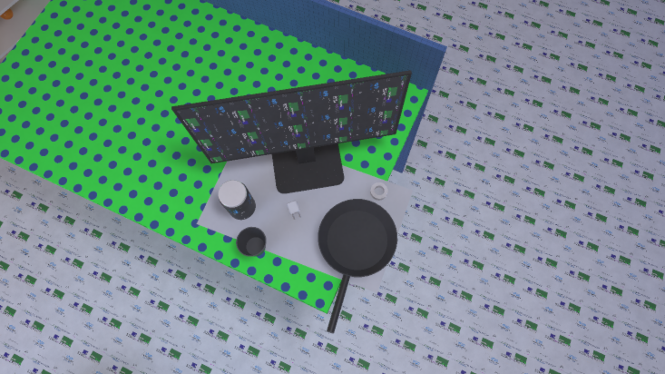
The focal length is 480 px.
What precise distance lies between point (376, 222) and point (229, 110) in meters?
0.600

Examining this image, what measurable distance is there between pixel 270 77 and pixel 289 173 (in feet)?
1.204

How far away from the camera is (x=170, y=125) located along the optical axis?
5.274ft

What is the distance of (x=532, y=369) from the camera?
2122 mm

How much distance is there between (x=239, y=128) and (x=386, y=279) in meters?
1.291

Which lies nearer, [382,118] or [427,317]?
[382,118]

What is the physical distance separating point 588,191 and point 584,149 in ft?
0.763

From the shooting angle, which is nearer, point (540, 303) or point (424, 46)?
point (424, 46)

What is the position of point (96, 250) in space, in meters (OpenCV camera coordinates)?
(-1.140, 0.309, 2.329)

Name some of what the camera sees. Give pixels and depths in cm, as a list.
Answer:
- jar (237, 200): 136.4 cm
- pan (356, 243): 146.6 cm
- monitor (298, 126): 126.5 cm
- cup (251, 241): 147.4 cm

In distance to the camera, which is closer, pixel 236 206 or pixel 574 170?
pixel 236 206

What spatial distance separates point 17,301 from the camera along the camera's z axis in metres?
2.261

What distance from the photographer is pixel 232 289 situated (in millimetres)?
2259

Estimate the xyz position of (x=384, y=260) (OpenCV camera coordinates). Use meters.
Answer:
(0.155, 0.220, 1.431)

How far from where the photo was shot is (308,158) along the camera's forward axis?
151.3cm

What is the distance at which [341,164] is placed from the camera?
5.058ft

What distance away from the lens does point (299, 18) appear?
62.59 inches

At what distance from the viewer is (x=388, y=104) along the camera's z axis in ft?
4.037
